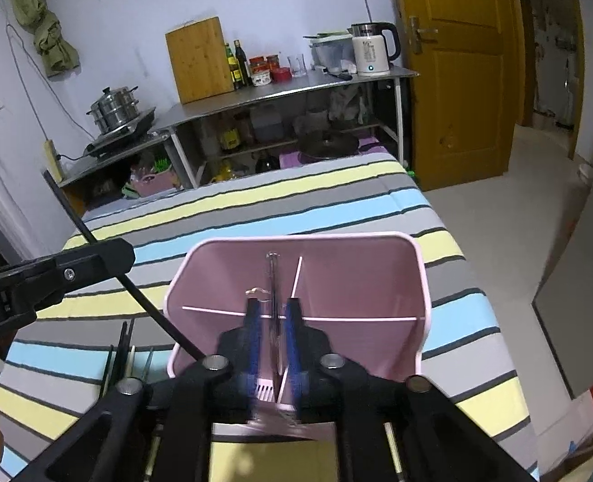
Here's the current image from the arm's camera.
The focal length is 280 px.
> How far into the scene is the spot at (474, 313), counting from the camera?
9.4 inches
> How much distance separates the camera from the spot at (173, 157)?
43.2 inches
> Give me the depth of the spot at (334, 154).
48.9 inches
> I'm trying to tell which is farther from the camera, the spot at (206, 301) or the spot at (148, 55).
the spot at (148, 55)
